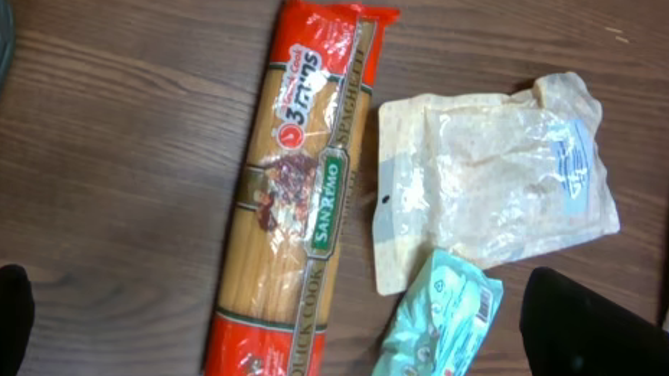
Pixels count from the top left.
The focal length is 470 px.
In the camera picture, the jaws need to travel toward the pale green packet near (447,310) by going down.
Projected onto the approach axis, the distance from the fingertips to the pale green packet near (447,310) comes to 18.7 cm.
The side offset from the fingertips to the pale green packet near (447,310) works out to 13.5 cm right.
